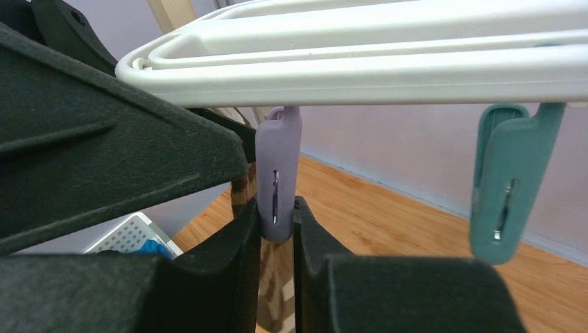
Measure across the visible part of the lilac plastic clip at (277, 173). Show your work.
True size ≈ 1.6 cm
Endpoints: (256, 172), (296, 175)
Size in pixels = sqrt((296 - 256)^2 + (175 - 172)^2) = 40 px
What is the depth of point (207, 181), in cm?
8.7
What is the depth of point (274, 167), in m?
0.11
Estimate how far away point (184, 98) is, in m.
0.09
